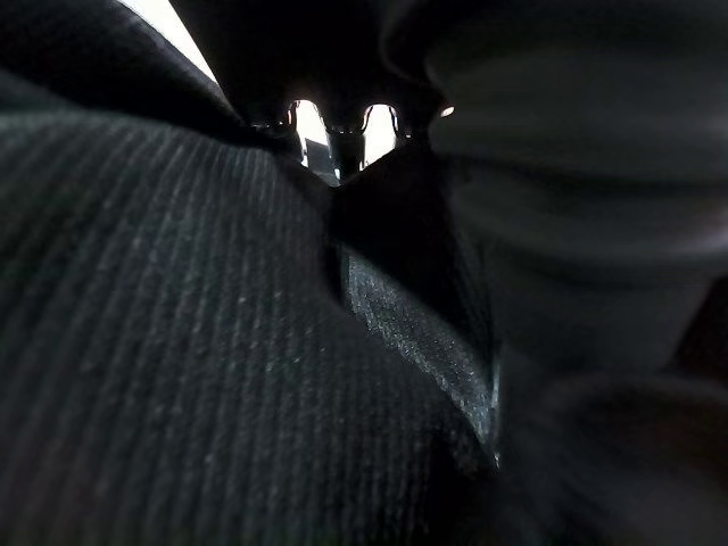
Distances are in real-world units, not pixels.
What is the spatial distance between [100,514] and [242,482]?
2.0 cm

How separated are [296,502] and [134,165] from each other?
77 mm

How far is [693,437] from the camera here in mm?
64

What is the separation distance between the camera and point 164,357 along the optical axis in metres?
0.07

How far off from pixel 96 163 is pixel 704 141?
10.8cm

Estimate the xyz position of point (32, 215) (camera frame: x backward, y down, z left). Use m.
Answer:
(-0.062, -0.014, 0.059)

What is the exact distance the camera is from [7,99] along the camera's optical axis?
0.08 metres

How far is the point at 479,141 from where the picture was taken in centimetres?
6.8

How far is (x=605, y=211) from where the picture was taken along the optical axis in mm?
61

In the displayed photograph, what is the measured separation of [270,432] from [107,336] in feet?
0.11

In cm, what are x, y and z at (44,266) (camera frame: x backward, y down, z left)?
(-6.0, -0.5, 5.5)

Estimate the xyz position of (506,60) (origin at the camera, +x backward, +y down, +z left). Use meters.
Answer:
(-0.059, -0.039, -0.022)

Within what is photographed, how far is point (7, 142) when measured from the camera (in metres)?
0.06

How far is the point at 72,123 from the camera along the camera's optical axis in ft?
0.24

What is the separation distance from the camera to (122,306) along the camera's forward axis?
6.5 centimetres

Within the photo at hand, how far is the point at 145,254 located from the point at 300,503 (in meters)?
0.06

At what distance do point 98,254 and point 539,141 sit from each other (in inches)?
3.24

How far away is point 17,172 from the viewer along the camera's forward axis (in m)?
0.06
